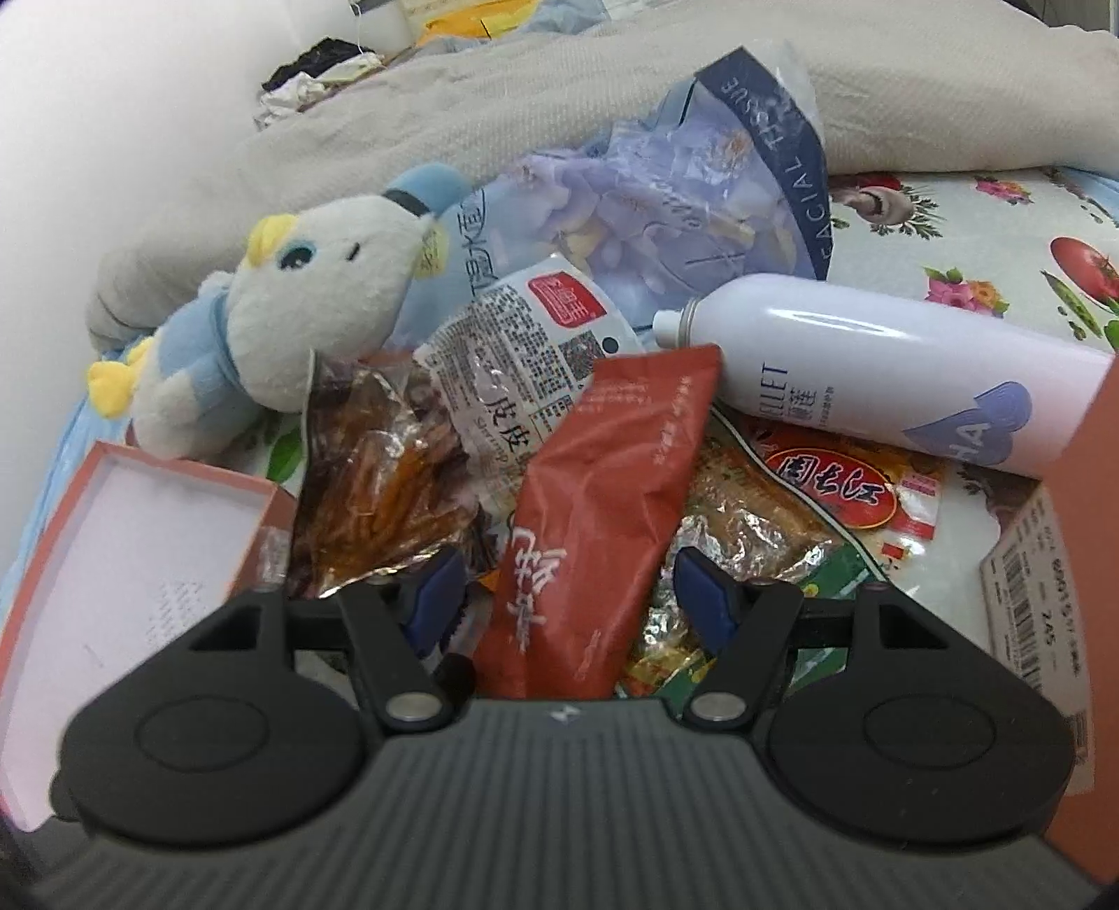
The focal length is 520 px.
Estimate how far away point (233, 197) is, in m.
0.394
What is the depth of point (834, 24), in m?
0.331
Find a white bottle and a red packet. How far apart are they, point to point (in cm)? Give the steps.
White bottle: pixel (927, 377), depth ≈ 15.0 cm
Red packet: pixel (600, 503), depth ≈ 14.9 cm
Difference across the image ≈ 12.3 cm
Depth difference = 15.0 - 14.9 = 0.1 cm
Total distance = sqrt(difference across the image^2 + depth difference^2) = sqrt(12.3^2 + 0.1^2) = 12.3 cm
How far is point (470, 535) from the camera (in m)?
0.181
